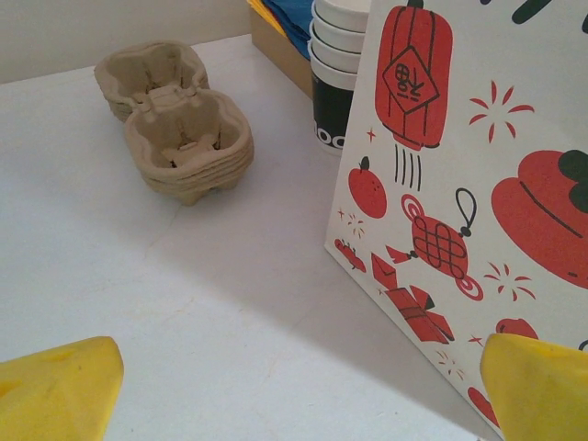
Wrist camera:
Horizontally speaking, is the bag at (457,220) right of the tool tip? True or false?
true
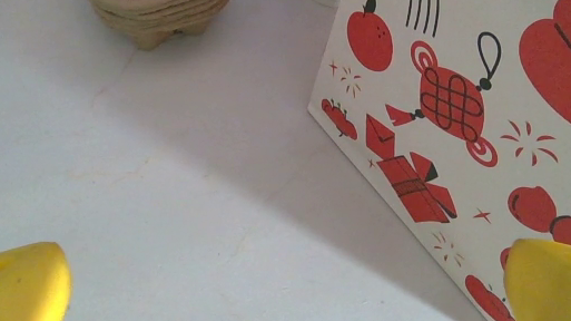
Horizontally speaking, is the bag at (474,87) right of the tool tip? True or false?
true
